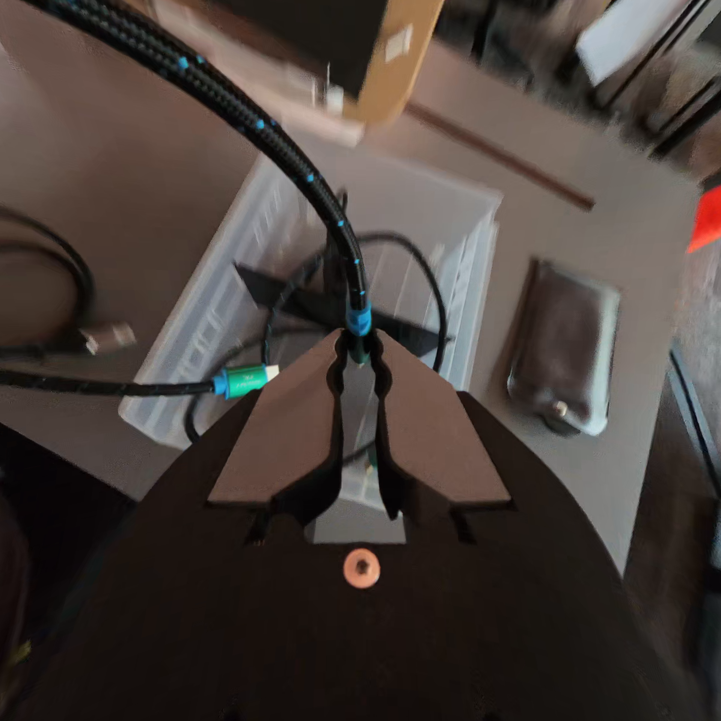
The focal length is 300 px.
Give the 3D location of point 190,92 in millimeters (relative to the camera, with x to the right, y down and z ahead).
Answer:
(-35, -54, 62)

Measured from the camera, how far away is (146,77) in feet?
1.293

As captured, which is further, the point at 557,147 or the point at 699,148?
the point at 699,148

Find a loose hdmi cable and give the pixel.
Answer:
(101, 386)

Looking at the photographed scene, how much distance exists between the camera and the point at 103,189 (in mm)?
340

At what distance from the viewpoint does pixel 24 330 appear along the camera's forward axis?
0.288 meters

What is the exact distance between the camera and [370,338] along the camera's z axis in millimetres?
130

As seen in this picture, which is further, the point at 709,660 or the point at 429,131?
the point at 709,660

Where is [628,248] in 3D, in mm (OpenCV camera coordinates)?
(374, -156, 422)

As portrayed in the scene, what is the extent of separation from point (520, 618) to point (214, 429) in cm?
7.5

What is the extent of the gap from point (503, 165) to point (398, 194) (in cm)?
24.0

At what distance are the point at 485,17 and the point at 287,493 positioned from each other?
2227mm

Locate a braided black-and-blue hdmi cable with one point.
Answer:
[249,117]

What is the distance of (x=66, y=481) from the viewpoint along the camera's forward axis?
0.390 m

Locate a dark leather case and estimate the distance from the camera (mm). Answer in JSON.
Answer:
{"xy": [566, 351], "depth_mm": 346}

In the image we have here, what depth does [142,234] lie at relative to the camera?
0.332m

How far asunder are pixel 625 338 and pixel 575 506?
0.428 m

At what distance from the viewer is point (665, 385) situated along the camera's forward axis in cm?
126.6

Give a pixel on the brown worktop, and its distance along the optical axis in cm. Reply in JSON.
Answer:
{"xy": [546, 242], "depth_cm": 40.6}

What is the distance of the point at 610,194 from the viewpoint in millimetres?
447

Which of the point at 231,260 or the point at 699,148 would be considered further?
the point at 699,148

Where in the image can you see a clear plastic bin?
(249, 281)
